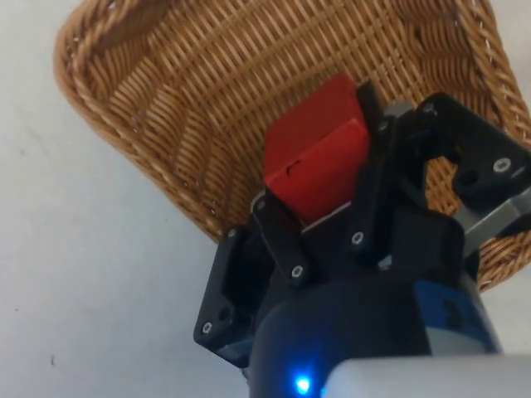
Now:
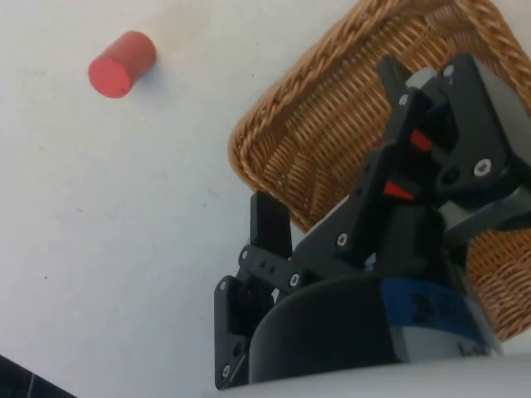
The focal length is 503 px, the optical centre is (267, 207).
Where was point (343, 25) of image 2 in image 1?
out of view
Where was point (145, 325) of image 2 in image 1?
out of view
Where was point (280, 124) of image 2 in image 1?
[138, 35]
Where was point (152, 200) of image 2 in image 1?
out of view
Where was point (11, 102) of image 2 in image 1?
out of view
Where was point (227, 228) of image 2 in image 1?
[57, 187]
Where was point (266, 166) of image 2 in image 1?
[115, 93]
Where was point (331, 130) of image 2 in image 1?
[211, 56]
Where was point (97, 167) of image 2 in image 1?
out of view
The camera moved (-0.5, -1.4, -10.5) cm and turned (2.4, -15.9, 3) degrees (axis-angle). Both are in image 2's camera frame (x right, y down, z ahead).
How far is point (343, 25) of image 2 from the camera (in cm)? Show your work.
Same point in image 1: out of view, so can't triangulate
Depth by eye ≈ 30.4 cm
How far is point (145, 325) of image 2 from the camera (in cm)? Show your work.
Same point in image 1: out of view, so can't triangulate
Depth by eye ≈ 58.3 cm
